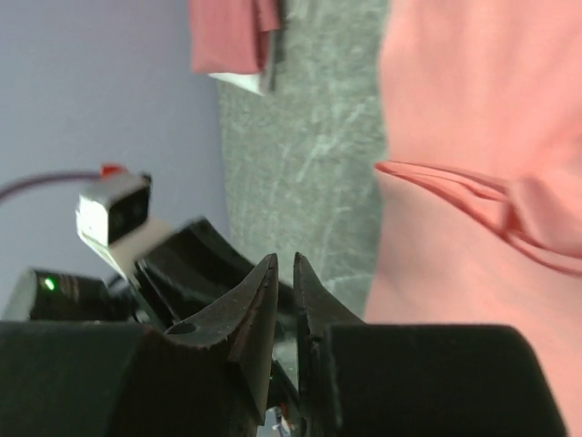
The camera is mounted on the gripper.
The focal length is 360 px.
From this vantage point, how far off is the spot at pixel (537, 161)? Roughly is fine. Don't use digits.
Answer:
one hundred seventy-six millimetres
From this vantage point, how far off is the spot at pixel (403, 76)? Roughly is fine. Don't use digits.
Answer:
two hundred twenty-nine millimetres
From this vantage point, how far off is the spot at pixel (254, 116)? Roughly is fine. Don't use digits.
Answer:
five hundred twenty-six millimetres
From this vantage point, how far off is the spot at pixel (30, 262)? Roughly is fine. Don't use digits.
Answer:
six hundred fifty-five millimetres
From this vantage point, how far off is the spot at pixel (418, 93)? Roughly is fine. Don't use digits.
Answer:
two hundred twenty-six millimetres
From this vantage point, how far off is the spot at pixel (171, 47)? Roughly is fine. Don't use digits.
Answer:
six hundred forty-one millimetres
